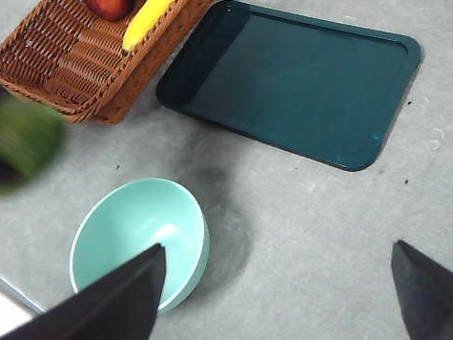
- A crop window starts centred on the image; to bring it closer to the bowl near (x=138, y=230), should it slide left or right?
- Left.
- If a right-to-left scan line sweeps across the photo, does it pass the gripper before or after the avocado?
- Before.
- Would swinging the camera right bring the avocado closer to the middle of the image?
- No.
